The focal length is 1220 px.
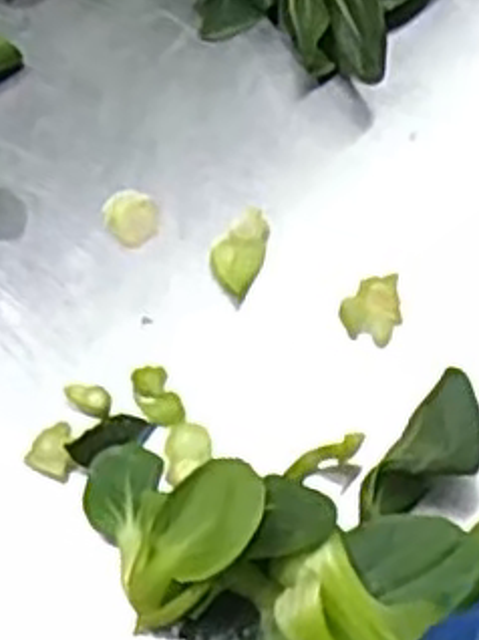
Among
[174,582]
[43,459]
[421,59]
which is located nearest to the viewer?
[174,582]

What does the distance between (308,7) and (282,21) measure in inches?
0.64

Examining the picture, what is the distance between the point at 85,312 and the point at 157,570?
0.116 meters

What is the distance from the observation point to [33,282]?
47.8 cm

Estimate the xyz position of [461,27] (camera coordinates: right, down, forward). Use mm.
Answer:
(95, -125, 526)

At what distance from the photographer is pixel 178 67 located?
1.695 feet

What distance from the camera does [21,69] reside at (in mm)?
515

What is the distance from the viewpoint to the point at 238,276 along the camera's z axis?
0.473m

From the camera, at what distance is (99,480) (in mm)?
433

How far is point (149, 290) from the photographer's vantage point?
47.5 cm

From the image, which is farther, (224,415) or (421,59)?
(421,59)

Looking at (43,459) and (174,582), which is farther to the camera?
(43,459)

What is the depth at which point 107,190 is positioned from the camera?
0.493 m

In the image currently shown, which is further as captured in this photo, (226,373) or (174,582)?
(226,373)

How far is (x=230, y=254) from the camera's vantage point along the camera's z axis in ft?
1.556

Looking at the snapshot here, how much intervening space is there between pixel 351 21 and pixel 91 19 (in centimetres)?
11.6

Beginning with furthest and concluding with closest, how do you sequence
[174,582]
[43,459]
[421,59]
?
[421,59] > [43,459] > [174,582]

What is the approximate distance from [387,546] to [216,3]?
24.7 centimetres

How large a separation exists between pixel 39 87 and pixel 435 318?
0.192 m

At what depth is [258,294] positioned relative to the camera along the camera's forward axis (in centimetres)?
47.2

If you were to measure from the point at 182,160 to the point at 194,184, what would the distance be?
1.2 centimetres

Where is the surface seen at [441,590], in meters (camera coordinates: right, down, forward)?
(0.066, 0.088, 0.399)

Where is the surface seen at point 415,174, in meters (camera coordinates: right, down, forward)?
(0.071, -0.059, 0.493)
